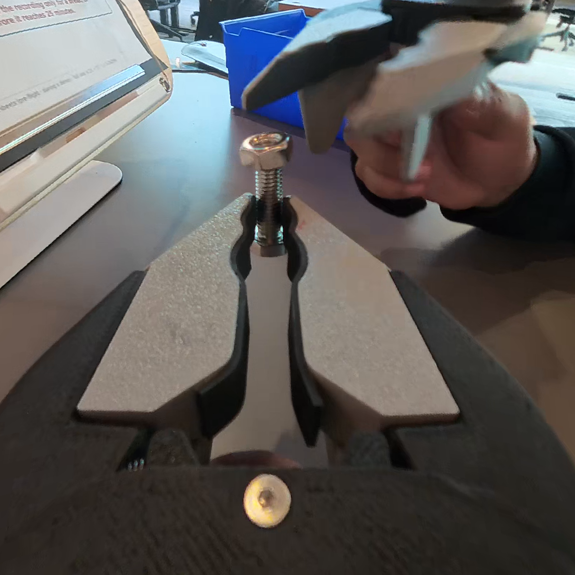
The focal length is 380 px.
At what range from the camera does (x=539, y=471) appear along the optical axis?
0.206 ft

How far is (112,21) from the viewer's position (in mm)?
260

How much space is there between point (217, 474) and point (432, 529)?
28 millimetres

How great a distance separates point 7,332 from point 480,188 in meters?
0.300

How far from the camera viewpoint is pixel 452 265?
0.303m

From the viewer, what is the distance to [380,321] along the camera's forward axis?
3.31 inches

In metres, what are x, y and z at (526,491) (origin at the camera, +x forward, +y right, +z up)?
(0.061, 0.034, -0.028)

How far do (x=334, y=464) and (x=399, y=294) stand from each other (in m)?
0.112

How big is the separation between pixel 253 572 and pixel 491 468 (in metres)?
0.037

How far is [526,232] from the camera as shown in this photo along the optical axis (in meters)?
0.301

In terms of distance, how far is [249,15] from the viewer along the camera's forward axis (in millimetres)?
1733

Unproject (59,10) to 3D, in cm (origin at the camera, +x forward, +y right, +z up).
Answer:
(21.6, -14.6, 17.8)

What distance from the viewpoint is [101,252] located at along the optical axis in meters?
0.270

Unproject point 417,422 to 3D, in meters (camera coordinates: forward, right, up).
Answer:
(0.068, 0.022, -0.021)

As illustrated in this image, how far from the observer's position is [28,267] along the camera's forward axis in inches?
9.95

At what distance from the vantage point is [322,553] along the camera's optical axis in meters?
0.051

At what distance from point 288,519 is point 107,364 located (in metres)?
0.042
